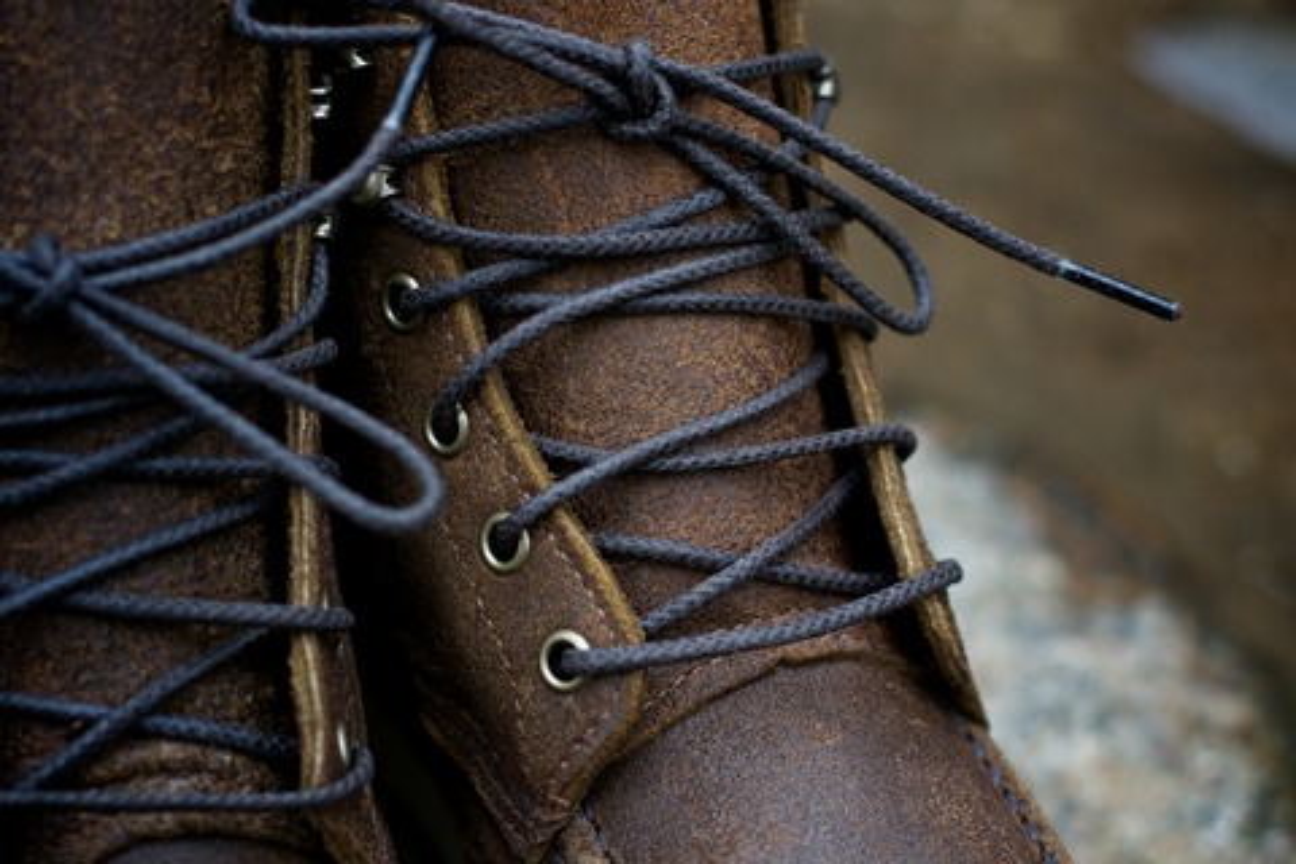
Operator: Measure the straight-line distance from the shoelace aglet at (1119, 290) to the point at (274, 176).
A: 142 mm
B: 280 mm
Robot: A
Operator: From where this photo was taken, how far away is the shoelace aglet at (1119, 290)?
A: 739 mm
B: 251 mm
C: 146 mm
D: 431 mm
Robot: D
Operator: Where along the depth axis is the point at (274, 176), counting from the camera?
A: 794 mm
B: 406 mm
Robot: B
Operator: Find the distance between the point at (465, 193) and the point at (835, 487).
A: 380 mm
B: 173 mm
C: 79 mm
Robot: C
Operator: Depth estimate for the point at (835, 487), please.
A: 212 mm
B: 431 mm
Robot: B
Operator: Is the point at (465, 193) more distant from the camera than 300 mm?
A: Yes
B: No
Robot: A
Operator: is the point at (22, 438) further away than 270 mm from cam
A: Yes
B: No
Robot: A
